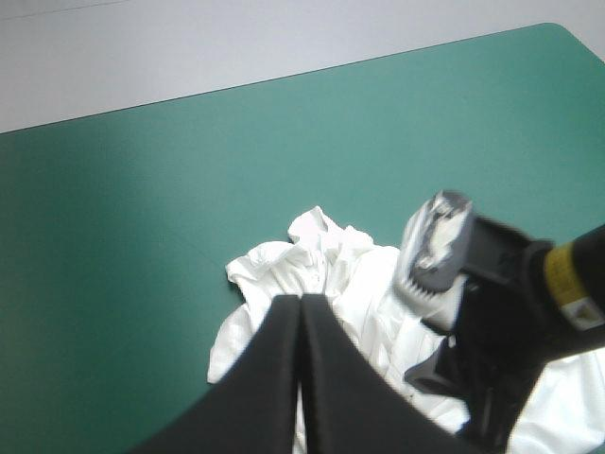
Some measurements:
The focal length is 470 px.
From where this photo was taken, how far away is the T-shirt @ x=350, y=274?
54.0 centimetres

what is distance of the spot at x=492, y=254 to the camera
28.1 centimetres

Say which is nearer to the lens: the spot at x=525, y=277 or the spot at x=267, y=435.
The spot at x=267, y=435

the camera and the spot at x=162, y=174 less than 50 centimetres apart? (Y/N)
N

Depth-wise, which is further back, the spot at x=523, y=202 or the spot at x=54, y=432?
The spot at x=523, y=202

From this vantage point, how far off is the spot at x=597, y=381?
49.2 centimetres

